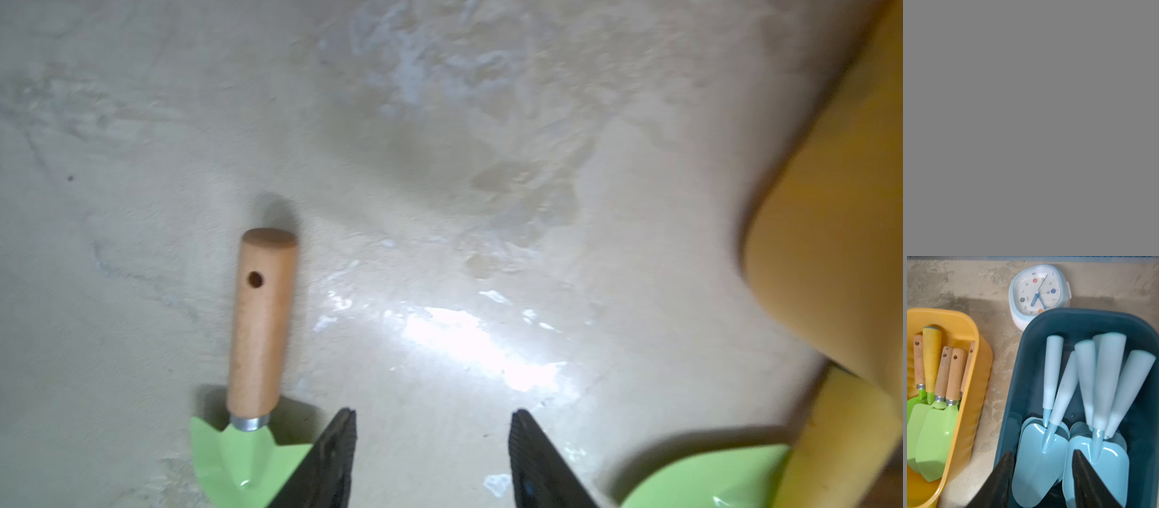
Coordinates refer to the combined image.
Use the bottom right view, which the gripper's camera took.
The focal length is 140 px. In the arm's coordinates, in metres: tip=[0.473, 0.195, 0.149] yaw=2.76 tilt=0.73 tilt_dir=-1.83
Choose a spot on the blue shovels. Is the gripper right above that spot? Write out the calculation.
Blue shovels: pixel (1108, 378)
Going straight down, the gripper lands at: (1050, 440)
Offset right in the image ≈ 0.068 m
Offset up in the image ≈ 0.069 m
Image right, in the arm's axes = (cos(yaw), sin(yaw)) = (cos(2.76), sin(2.76)) = (-0.928, 0.372)
Image up, in the arm's axes = (-sin(yaw), cos(yaw)) = (-0.372, -0.928)
Move = offset right · image right + offset up · image up = 0.068 · (-0.928, 0.372) + 0.069 · (-0.372, -0.928) = (-0.089, -0.039) m
Target = tip + move = (0.473, 0.195) + (-0.089, -0.039) = (0.384, 0.156) m
Length of the move = √((-0.089)² + (-0.039)²) = 0.097 m
Lined up (within 0.02 m)? 0.097 ≥ 0.02, so no
